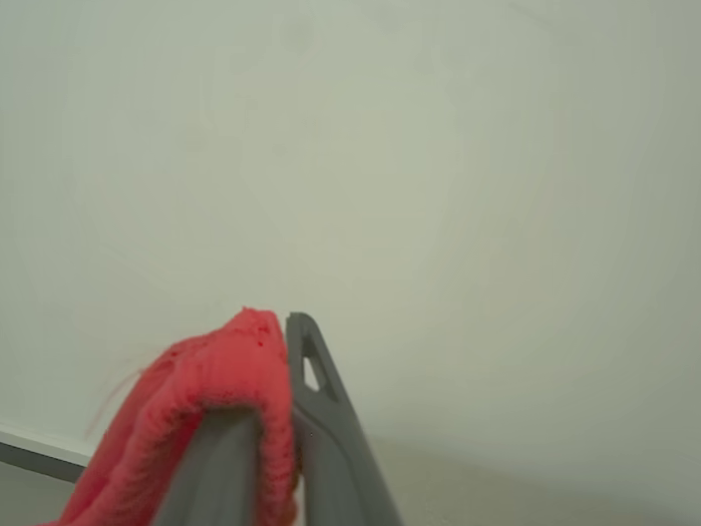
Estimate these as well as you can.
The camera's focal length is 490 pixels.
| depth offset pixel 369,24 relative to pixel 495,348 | -115 millimeters |
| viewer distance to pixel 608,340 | 674 millimeters |
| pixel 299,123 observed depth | 581 millimeters |
